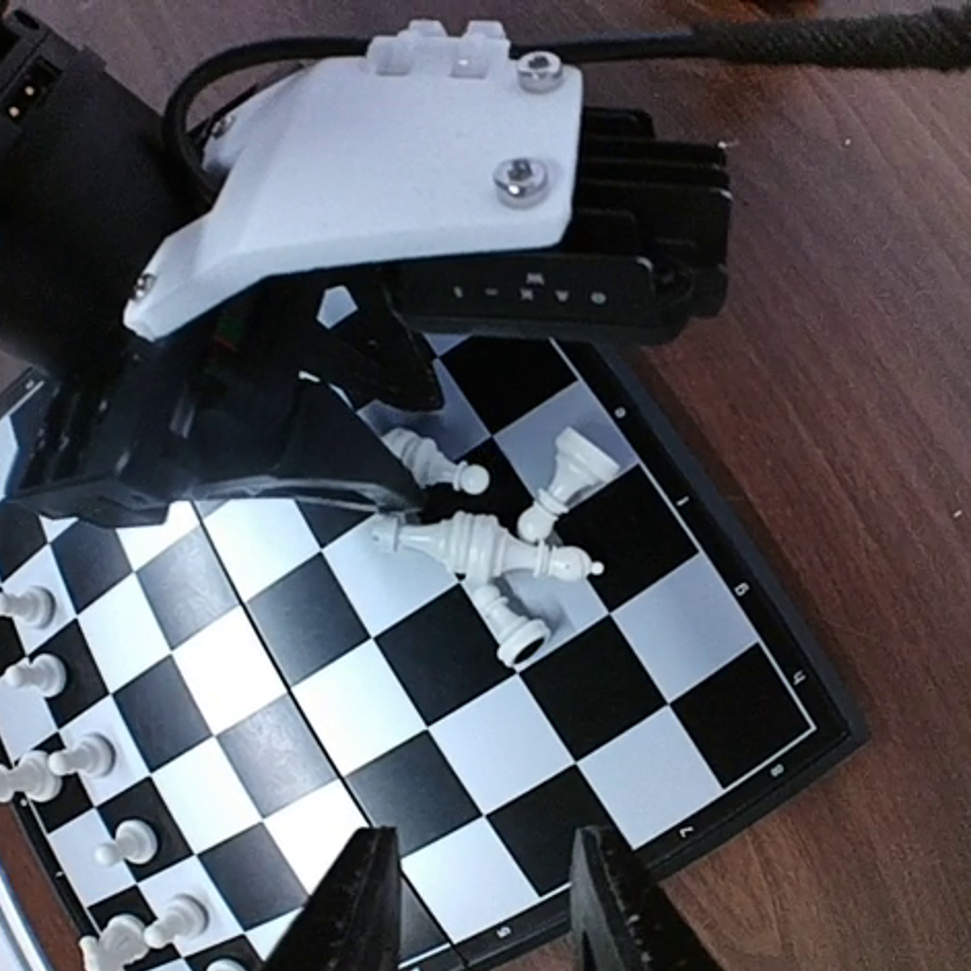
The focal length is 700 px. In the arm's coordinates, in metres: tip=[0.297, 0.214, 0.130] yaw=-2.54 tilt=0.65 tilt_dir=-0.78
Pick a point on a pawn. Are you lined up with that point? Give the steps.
Pawn: at (31, 609)
Going straight down, the gripper lands at: (536, 755)
Offset right in the picture ~ -0.181 m
Offset up in the picture ~ 0.042 m
Picture right, in the arm's axes = (cos(yaw), sin(yaw)) = (cos(-2.54), sin(-2.54)) = (-0.824, -0.566)
Picture up, in the arm's axes = (-sin(yaw), cos(yaw)) = (0.566, -0.824)
Move = offset right * picture right + offset up * picture up = -0.181 * (-0.824, -0.566) + 0.042 * (0.566, -0.824) = (0.173, 0.068) m
New position = tip + move = (0.297, 0.214) + (0.173, 0.068) = (0.470, 0.282) m
Length of the move = sqrt(0.173**2 + 0.068**2) = 0.186 m
Lined up (within 0.02 m)? 0.186 >= 0.02, so no
